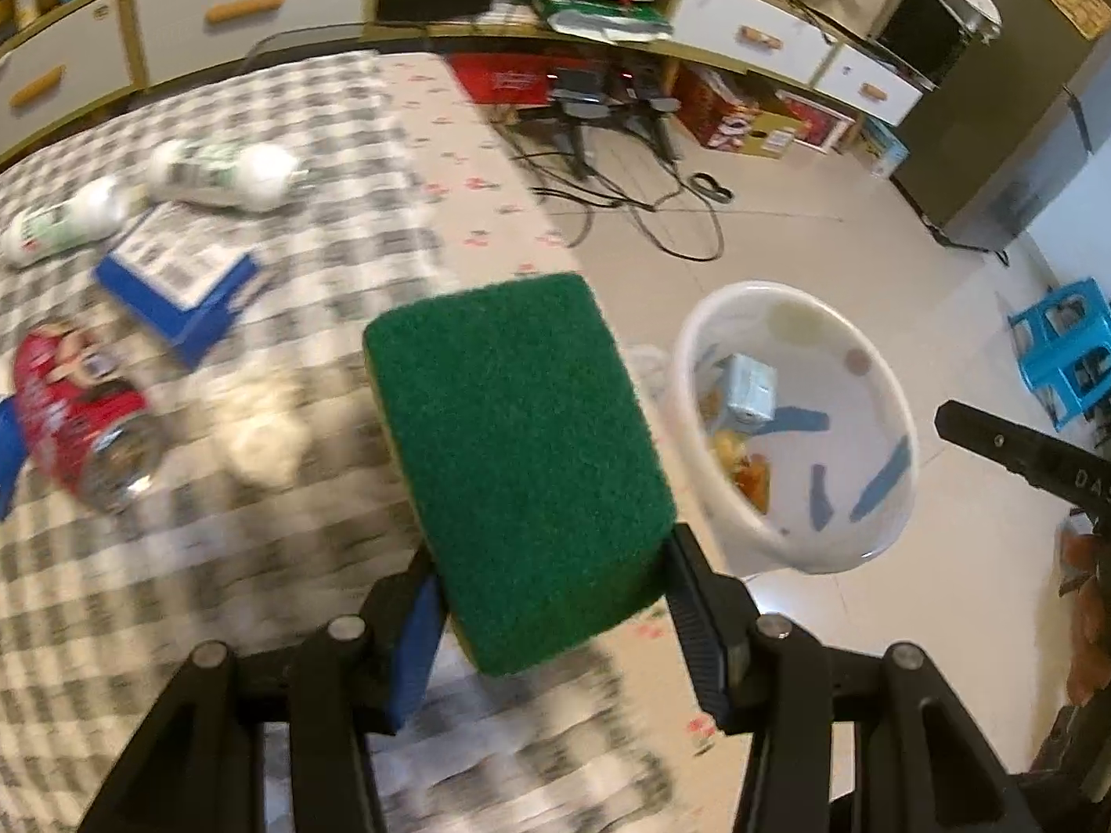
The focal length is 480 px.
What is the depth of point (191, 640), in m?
0.12
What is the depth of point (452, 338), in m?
0.10
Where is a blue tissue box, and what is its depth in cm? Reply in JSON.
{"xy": [183, 271], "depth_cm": 15.8}
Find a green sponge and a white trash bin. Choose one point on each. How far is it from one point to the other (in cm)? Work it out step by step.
Green sponge: at (514, 420), depth ≈ 10.4 cm
White trash bin: at (844, 479), depth ≈ 31.1 cm
Gap in the image plane ≈ 22.8 cm
Depth gap = 31.1 − 10.4 = 20.7 cm
Straight-line distance = √(gap in the image plane² + depth gap²) = √(22.8² + 20.7²) = 30.8 cm
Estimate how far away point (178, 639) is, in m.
0.12
